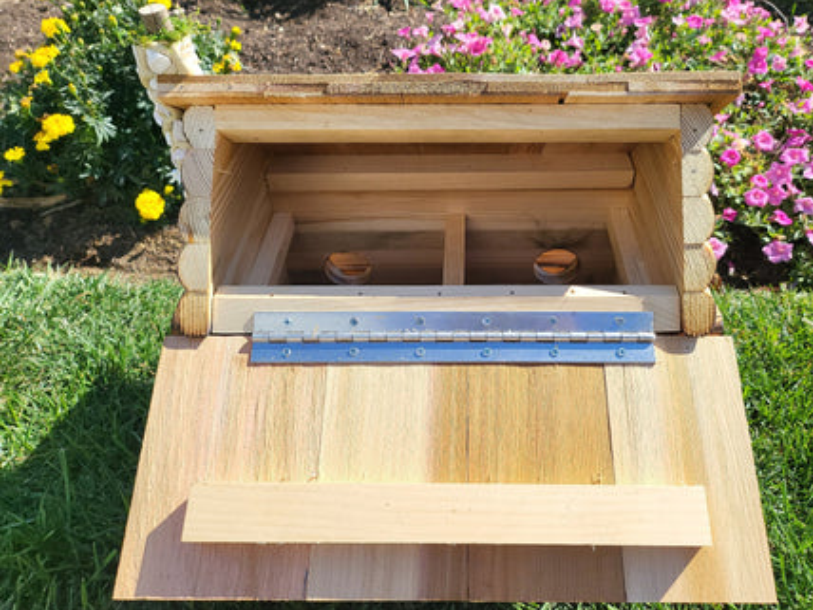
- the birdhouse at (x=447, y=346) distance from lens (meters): 0.633
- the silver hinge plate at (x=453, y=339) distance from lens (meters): 0.634
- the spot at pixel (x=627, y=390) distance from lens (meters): 0.615
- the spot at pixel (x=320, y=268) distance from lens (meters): 0.924
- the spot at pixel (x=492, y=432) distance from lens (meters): 0.605
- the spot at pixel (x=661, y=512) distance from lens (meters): 0.562
